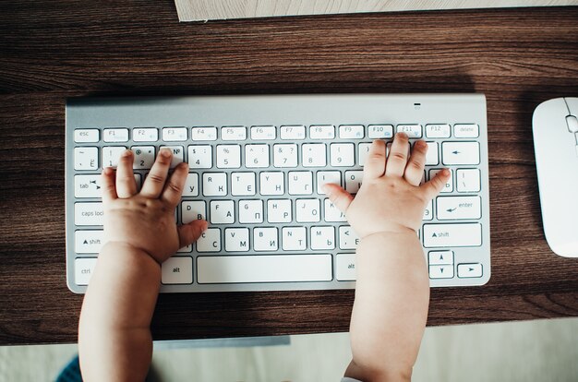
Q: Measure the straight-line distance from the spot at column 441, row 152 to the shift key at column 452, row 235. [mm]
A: approx 57 mm
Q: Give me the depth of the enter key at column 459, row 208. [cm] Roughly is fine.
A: Maybe 49 cm.
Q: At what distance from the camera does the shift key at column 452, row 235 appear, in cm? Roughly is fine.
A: Depth: 49 cm.
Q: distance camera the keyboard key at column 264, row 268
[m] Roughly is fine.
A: Around 0.48 m.
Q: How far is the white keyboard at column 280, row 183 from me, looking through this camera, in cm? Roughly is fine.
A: Estimated at 48 cm.
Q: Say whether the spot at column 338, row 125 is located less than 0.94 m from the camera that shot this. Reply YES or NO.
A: YES
